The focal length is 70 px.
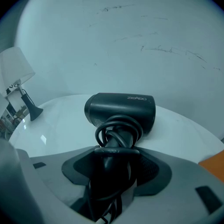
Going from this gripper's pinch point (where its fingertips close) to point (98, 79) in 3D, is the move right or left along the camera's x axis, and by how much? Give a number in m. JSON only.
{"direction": "left", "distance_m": 0.058}

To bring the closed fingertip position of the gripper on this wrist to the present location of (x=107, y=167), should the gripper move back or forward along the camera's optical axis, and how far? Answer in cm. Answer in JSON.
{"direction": "back", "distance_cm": 4.0}

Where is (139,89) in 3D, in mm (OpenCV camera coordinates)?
(96, -82, 215)

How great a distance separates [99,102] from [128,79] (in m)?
0.152

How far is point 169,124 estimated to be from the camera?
0.447 feet

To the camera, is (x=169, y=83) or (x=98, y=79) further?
(x=98, y=79)

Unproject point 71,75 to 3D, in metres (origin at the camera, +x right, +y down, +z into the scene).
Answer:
(-0.200, -0.177, 0.281)

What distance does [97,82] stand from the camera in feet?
0.851

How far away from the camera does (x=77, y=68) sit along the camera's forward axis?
24.4 centimetres

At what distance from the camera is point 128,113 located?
10.4 centimetres

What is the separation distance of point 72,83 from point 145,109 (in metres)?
0.370

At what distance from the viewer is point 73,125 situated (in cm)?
18.6

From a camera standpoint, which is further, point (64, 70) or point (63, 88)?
point (63, 88)

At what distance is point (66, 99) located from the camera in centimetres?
32.6

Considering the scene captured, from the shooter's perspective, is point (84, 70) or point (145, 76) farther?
point (84, 70)

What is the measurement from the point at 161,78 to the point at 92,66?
0.246 m

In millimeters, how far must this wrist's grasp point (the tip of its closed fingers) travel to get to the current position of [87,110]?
75

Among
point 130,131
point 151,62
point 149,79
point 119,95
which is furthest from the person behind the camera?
point 149,79

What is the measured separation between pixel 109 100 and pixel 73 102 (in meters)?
0.242

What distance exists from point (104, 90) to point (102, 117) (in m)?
0.187

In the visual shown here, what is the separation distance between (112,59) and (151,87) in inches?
6.35

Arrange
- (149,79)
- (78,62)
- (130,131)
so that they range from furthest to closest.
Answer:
1. (78,62)
2. (149,79)
3. (130,131)

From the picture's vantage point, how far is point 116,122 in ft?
0.311

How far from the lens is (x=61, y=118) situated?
0.221 meters

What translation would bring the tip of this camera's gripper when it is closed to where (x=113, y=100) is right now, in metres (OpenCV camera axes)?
(0.001, -0.074, 0.008)

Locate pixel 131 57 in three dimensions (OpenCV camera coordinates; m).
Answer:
(0.054, -0.164, 0.161)

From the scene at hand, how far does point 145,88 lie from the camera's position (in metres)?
0.206
